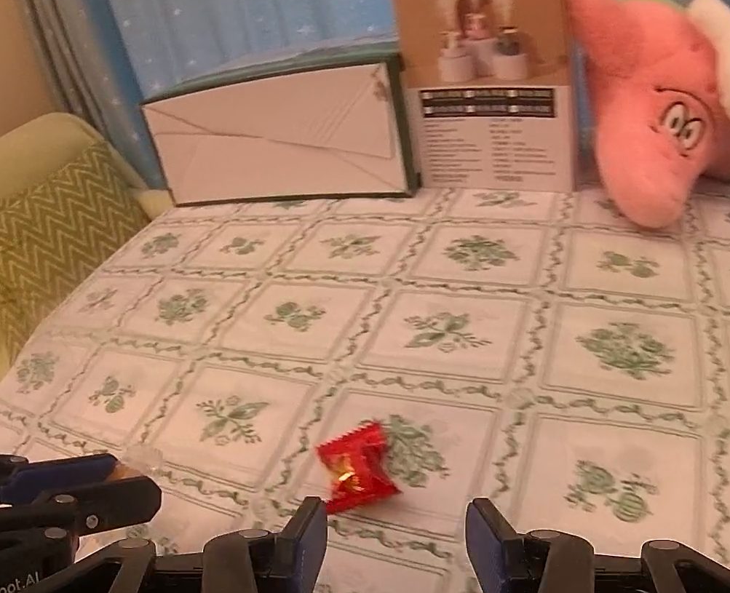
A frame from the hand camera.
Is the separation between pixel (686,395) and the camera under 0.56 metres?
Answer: yes
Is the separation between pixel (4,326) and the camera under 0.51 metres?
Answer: no
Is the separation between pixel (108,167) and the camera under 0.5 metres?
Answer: no
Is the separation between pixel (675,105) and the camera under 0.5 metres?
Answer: yes
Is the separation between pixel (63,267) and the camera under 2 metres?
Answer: yes
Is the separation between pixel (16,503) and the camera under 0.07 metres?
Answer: no
